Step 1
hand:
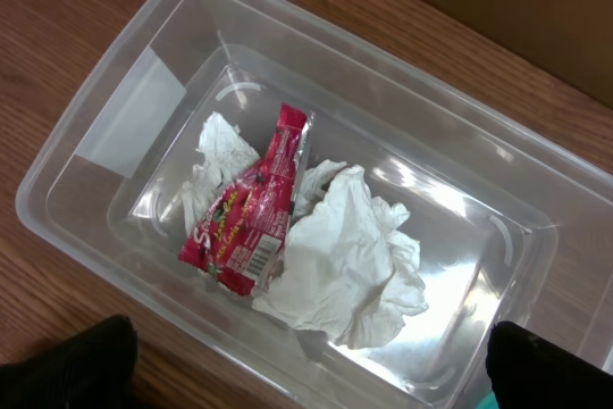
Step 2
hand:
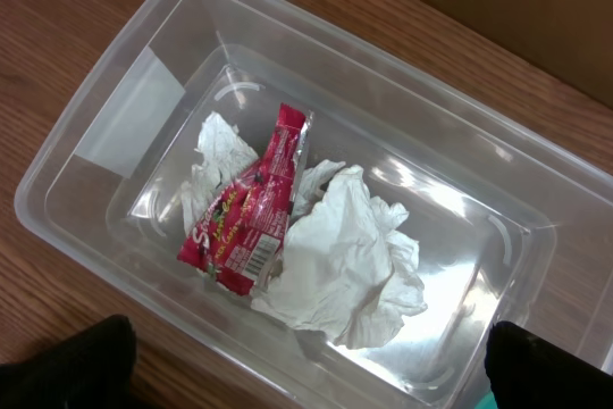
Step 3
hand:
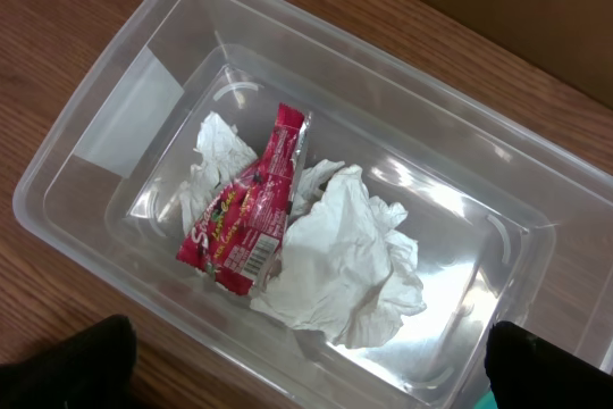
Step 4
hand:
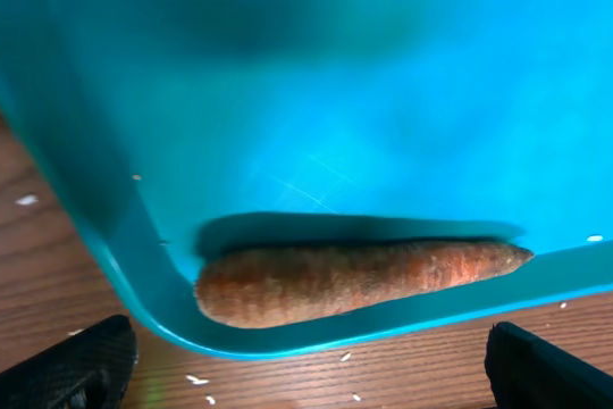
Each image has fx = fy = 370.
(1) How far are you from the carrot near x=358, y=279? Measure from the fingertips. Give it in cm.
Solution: Close to 3.5 centimetres.
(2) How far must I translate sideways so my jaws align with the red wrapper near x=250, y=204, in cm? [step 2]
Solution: About 4.4 centimetres left.
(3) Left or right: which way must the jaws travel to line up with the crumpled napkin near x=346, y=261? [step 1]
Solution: Easy: right.
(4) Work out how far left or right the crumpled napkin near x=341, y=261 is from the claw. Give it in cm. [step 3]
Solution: Roughly 2.1 centimetres right.
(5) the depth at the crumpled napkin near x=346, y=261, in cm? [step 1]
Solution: Around 26.5 centimetres.
